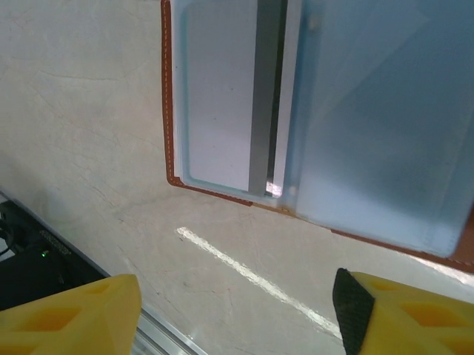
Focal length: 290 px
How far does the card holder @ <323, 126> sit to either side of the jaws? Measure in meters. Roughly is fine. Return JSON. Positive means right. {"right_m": 0.04}
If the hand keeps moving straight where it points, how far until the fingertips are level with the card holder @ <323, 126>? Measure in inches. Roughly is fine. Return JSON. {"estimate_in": 2}
